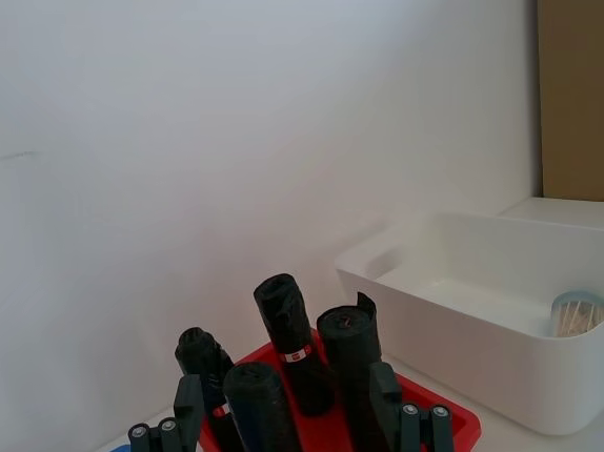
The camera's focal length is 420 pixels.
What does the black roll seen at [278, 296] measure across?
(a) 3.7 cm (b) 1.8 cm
a
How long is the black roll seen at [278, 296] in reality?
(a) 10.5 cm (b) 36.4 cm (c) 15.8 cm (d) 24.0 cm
c
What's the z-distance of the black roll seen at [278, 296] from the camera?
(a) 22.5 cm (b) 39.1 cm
b
